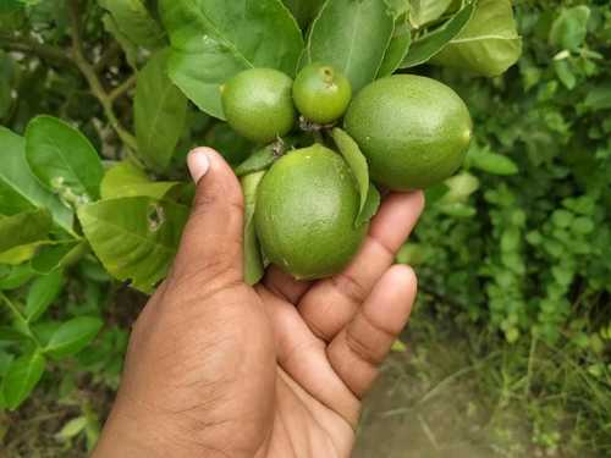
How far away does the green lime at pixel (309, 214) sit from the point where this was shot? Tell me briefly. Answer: The green lime at pixel (309, 214) appears at a camera distance of 40.1 centimeters.
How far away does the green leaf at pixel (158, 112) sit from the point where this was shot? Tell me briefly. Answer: The green leaf at pixel (158, 112) appears at a camera distance of 44.6 centimeters.
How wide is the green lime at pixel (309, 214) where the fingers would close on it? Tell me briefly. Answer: The green lime at pixel (309, 214) measures 4.1 centimeters across.
